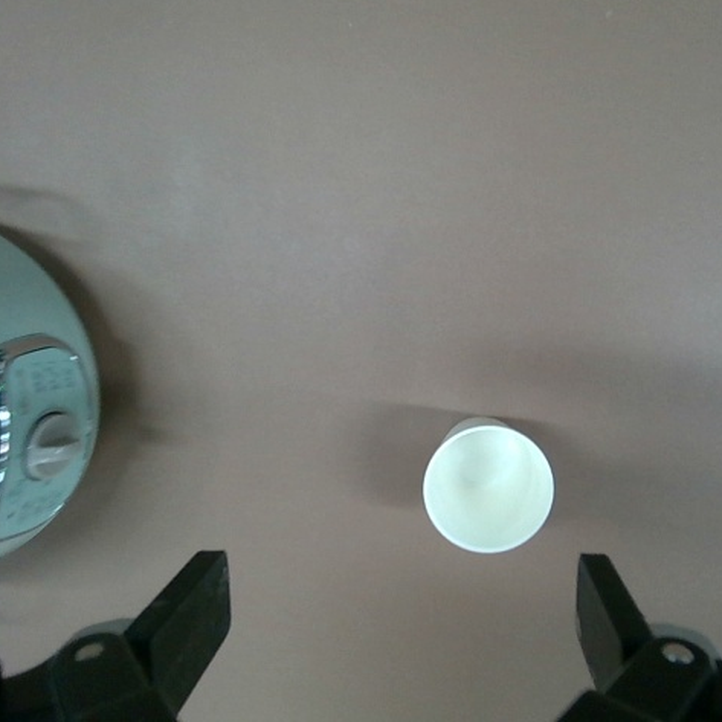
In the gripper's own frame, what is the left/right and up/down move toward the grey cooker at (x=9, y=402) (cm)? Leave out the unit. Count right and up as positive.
-22.4, 2.7
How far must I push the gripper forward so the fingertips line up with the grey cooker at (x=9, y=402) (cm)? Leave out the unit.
15.7
